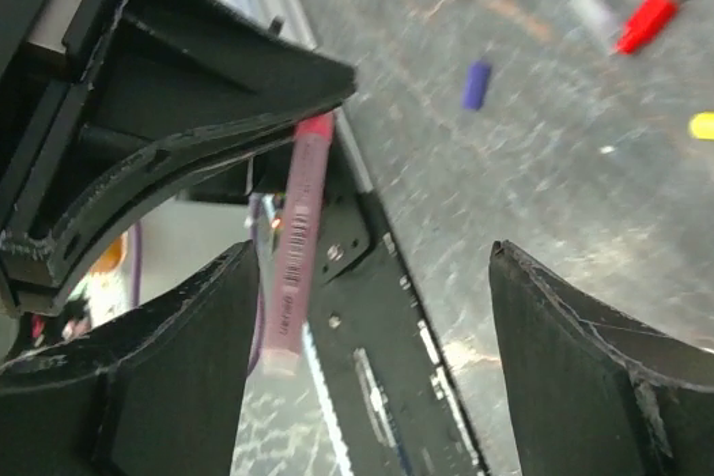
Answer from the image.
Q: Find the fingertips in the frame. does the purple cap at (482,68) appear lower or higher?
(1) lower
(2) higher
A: (2) higher
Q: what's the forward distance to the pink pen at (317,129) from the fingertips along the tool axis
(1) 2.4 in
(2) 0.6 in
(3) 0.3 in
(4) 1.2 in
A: (1) 2.4 in
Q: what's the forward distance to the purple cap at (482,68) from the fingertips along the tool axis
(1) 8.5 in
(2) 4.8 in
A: (1) 8.5 in
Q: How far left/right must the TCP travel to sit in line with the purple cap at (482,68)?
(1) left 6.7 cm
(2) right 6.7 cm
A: (2) right 6.7 cm
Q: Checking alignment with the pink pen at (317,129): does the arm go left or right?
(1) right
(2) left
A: (2) left
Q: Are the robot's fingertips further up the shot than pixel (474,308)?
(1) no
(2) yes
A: (2) yes
